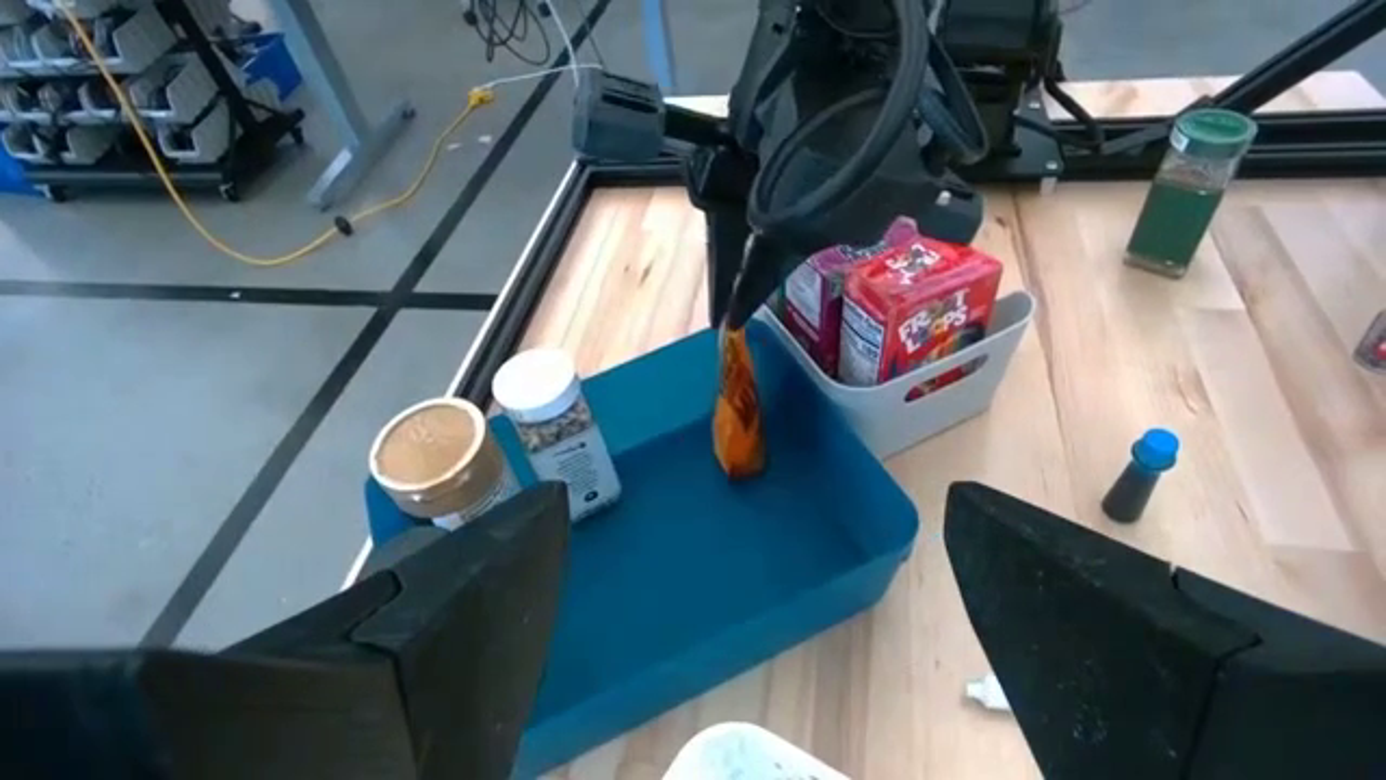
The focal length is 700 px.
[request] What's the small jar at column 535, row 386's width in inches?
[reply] ~1.5 in
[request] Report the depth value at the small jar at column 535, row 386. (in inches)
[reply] ~14.5 in
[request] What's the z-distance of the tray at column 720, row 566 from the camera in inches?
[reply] ~16.0 in
